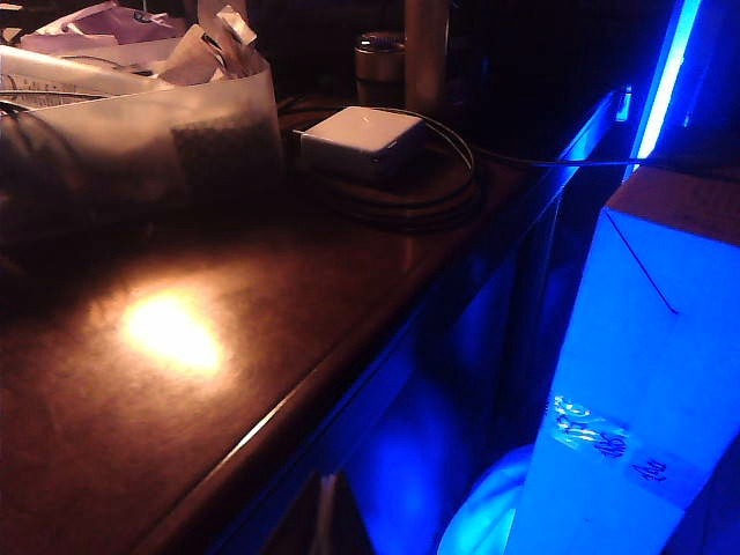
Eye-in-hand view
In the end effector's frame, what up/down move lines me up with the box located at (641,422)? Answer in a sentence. Move 7.5 in down.
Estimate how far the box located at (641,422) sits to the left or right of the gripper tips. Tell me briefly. 7.2 in to the right, approximately.
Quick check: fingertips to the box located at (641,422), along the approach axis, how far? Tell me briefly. 7.7 in ahead.
